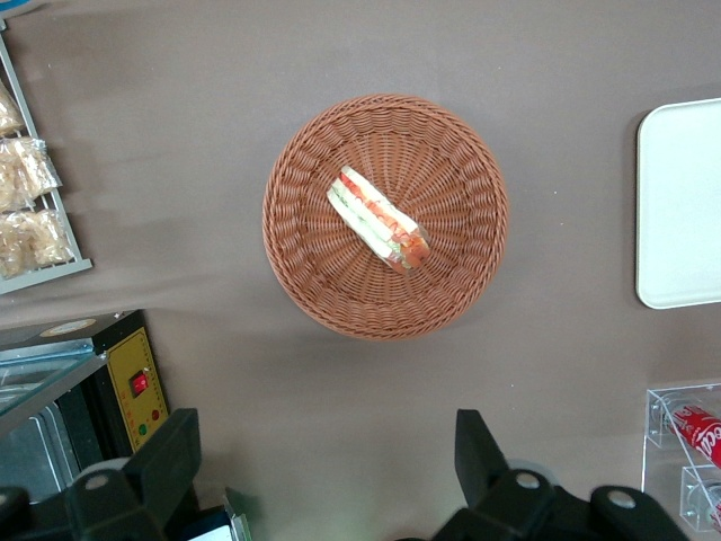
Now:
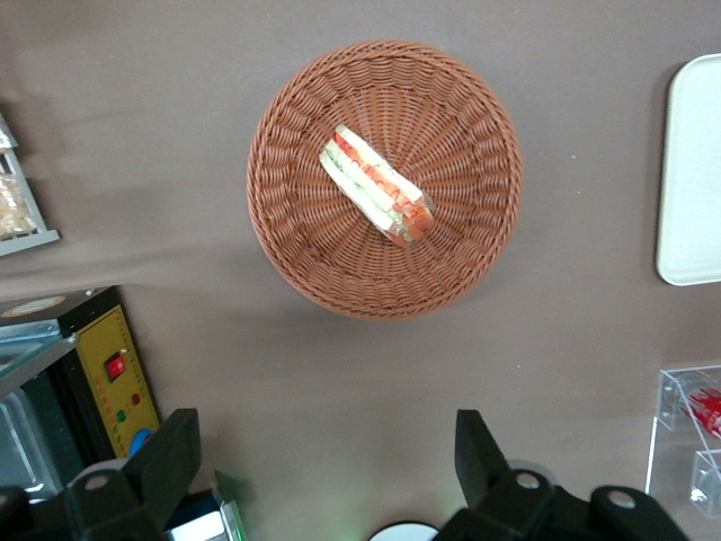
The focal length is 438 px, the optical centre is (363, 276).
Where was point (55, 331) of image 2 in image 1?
[89, 349]
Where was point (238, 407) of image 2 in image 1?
[249, 424]
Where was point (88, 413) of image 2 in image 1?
[115, 424]
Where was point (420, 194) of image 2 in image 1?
[416, 226]
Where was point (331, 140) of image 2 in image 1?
[337, 179]
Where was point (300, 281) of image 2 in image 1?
[308, 304]
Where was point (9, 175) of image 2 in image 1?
[54, 210]
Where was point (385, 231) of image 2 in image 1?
[386, 259]
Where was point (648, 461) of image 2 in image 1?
[640, 479]
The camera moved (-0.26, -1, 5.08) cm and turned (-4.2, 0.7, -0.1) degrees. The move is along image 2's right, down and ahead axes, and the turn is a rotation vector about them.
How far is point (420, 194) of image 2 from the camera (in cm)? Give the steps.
Match in image 1: (416, 226)
Lens distortion: small
Without the rotation = (416, 226) rotated by (4.2, -0.7, 0.1) degrees = (411, 193)
Disparity in x = 411 − 420 = -9 px, too small to triangulate
Depth by eye ≈ 39.4 cm
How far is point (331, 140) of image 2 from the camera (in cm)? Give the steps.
Match in image 1: (337, 179)
Lens distortion: small
Without the rotation = (337, 179) rotated by (4.2, -0.7, 0.1) degrees = (331, 145)
Disparity in y = 145 − 140 = 5 px, too small to triangulate
Depth by eye ≈ 47.2 cm
